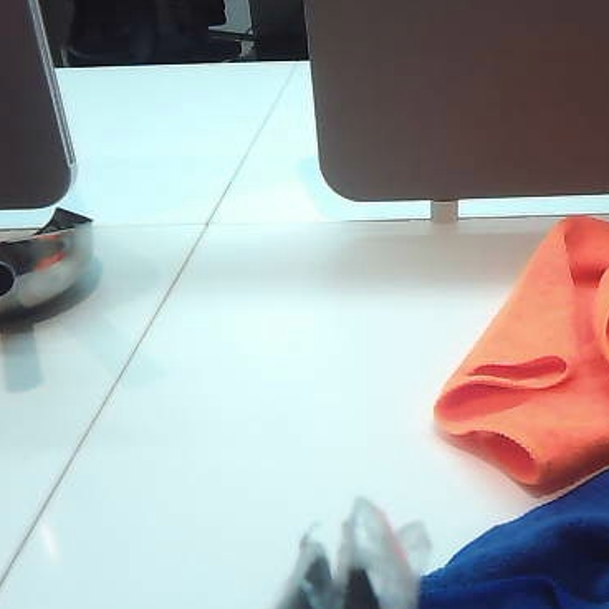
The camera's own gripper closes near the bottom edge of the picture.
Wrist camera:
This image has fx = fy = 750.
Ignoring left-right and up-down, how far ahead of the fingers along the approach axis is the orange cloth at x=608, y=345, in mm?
258 millimeters along the approach axis.
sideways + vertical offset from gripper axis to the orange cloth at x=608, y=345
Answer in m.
The alignment correction needed for the orange cloth at x=608, y=345 in the gripper's own frame is 0.109 meters right and 0.131 meters down.
